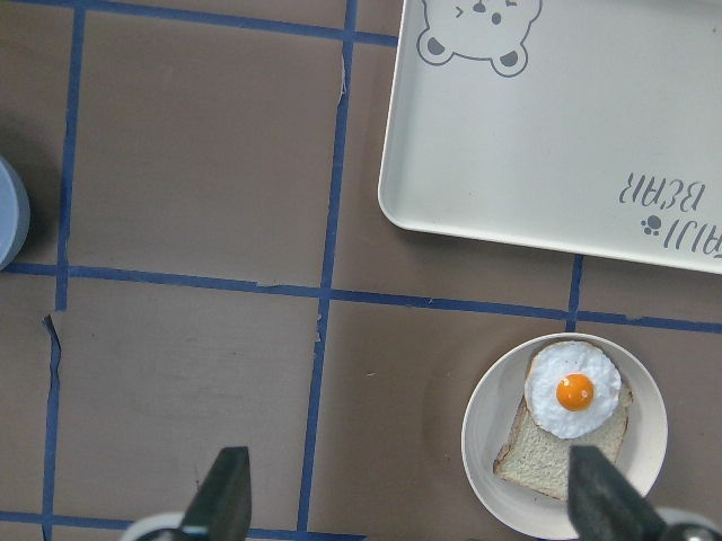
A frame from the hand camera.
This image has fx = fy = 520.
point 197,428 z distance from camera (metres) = 0.495
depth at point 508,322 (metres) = 0.505
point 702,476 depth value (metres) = 0.529
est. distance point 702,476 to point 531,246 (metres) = 0.299
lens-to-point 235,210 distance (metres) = 0.483
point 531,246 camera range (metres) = 0.495
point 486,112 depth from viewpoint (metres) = 0.488
